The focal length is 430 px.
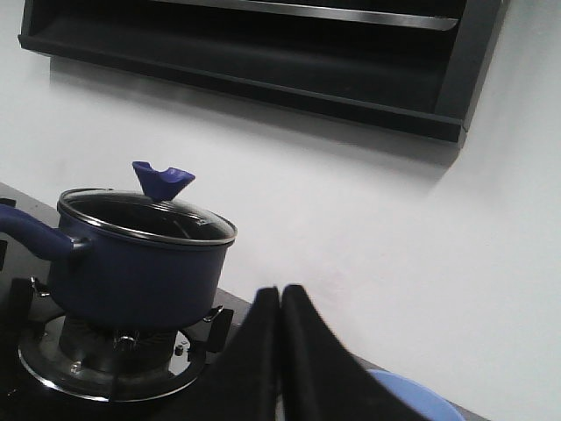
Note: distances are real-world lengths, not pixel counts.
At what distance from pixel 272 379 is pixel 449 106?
47.0 centimetres

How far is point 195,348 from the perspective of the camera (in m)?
0.467

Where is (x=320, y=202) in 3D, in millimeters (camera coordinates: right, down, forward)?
(53, 1, 629)

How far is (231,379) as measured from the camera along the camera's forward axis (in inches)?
2.63

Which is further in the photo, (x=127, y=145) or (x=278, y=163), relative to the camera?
(x=127, y=145)

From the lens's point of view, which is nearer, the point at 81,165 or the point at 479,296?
the point at 479,296

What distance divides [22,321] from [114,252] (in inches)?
7.36

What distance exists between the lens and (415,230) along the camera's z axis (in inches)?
22.07

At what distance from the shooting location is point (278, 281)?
0.662 metres

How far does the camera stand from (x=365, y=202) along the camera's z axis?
0.596 m

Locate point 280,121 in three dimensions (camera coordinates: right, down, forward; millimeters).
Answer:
(-6, -124, 667)

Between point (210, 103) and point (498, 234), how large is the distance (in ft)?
1.593

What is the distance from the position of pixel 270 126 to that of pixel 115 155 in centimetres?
35.5

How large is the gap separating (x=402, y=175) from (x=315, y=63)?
19.5 centimetres

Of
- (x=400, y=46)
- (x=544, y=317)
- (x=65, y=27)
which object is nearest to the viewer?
(x=544, y=317)

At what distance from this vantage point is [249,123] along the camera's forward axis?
69.4 cm

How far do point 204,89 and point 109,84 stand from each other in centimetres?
30.8

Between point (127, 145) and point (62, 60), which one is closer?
point (127, 145)

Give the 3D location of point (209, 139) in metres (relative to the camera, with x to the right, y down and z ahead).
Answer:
(-0.128, -0.107, 0.734)

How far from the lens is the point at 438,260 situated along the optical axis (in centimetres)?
54.6

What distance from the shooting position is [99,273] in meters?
0.350

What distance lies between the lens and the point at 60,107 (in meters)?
0.932

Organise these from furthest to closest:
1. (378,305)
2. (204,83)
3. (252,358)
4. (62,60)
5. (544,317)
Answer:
(62,60)
(204,83)
(378,305)
(544,317)
(252,358)
